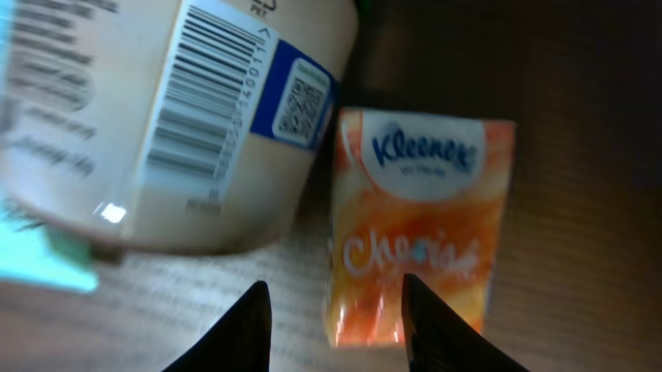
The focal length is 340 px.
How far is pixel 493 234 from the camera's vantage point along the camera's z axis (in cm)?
10.0

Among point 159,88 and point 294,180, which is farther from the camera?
point 294,180

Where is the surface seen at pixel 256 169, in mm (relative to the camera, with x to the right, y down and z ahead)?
(-13, -3, 62)

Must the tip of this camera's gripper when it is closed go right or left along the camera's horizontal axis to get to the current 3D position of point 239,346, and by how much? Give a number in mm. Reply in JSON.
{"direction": "left", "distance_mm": 17}

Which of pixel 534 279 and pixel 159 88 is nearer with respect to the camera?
pixel 159 88

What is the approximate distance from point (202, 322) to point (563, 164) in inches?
5.99

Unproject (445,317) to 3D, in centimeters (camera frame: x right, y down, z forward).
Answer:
(2.4, 2.7, 6.8)

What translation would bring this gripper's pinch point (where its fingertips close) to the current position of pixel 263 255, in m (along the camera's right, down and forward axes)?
(-0.024, -0.008, 0.031)

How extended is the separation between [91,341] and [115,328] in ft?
0.034

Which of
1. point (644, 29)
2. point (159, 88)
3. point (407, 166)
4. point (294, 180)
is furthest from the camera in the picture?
point (644, 29)

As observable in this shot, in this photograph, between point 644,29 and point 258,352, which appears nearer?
point 258,352

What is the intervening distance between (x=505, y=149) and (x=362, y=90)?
5.0 centimetres

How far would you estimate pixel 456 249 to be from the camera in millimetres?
100

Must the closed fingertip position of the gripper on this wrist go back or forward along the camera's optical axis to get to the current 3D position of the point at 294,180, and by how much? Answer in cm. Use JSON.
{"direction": "back", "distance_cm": 2.3}

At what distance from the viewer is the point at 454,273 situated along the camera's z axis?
0.101 meters

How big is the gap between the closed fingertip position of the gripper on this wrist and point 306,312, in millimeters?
39

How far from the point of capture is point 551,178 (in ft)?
0.426

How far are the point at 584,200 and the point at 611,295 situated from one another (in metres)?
0.045

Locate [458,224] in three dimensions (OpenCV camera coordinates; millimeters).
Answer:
(38, 12, 98)

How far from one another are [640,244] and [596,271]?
0.070ft

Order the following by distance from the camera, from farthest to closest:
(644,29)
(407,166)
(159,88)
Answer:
(644,29) > (407,166) > (159,88)

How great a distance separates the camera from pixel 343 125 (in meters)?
0.095

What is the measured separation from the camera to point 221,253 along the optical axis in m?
0.063

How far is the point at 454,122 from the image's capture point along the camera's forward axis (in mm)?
96

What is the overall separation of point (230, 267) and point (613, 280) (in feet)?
0.517

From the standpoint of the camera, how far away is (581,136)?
0.421 ft

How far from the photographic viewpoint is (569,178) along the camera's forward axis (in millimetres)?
131
